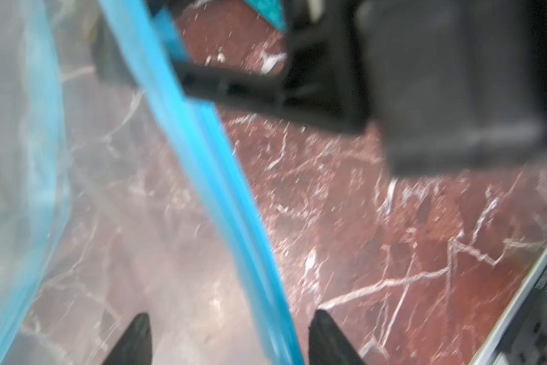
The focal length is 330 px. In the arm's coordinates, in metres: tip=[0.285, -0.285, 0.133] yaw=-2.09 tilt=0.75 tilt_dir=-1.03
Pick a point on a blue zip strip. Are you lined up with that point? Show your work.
Blue zip strip: pixel (276, 327)
Spot straight below the gripper: (151, 256)
Error right in the picture ≈ 0.013 m
Error up in the picture ≈ -0.003 m
Picture right, in the arm's axes = (cos(yaw), sin(yaw)) = (cos(-2.09), sin(-2.09)) = (-0.496, -0.868)
Picture up, in the arm's axes = (-sin(yaw), cos(yaw)) = (0.868, -0.496)
Move = error right · picture right + error up · picture up = 0.013 · (-0.496, -0.868) + (-0.003) · (0.868, -0.496) = (-0.009, -0.010) m
Target = tip + move = (0.285, -0.285) + (-0.009, -0.010) = (0.276, -0.295) m
Distance to move = √((-0.009)² + (-0.010)²) = 0.013 m
Lined up (within 0.02 m)? 0.013 < 0.02, so yes
